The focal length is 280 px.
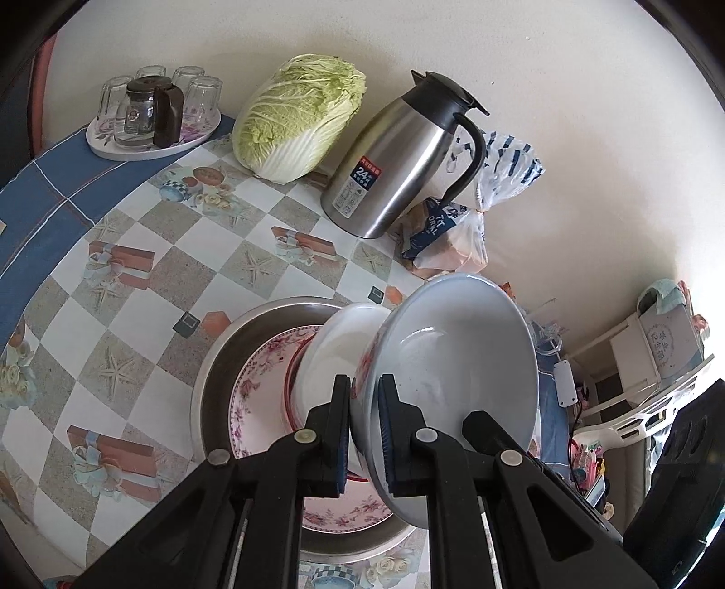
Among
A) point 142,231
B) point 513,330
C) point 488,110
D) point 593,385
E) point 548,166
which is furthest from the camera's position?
point 593,385

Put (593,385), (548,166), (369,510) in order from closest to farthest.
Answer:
(369,510) → (548,166) → (593,385)

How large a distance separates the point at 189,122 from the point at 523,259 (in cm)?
75.3

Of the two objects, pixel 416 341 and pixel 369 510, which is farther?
pixel 369 510

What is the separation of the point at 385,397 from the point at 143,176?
42.8cm

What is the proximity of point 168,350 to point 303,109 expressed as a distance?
312 millimetres

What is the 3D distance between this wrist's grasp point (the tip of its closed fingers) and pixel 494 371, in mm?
84

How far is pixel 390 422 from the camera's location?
0.09 metres

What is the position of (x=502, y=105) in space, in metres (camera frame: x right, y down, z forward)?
(0.239, -0.348, 0.327)

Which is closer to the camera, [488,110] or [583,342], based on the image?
[488,110]

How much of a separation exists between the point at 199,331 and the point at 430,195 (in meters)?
0.41

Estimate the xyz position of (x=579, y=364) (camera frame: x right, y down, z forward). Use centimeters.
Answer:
(76.2, 18.4, 73.7)

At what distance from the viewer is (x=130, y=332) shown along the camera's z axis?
0.649 ft

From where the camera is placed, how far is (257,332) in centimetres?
21.6

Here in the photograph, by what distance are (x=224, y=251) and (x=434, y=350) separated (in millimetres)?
264

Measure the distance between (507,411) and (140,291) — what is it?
1.095ft

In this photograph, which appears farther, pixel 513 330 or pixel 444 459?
pixel 513 330

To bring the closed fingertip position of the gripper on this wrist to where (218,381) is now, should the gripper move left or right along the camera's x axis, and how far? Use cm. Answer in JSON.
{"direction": "left", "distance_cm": 10.3}

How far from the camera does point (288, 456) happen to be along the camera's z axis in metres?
0.07

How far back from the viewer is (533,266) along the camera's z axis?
1.820 feet

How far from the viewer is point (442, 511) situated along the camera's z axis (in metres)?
0.05

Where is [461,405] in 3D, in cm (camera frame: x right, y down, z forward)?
(6.1, 5.7, 15.4)

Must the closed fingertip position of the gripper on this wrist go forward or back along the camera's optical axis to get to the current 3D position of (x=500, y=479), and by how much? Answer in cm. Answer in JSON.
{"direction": "back", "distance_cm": 7.1}

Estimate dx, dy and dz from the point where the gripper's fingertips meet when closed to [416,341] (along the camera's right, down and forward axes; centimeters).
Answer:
(3.1, -1.8, 2.3)

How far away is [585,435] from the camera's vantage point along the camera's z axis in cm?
49.4

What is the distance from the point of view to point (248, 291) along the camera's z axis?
0.950 feet

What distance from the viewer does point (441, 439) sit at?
74 mm
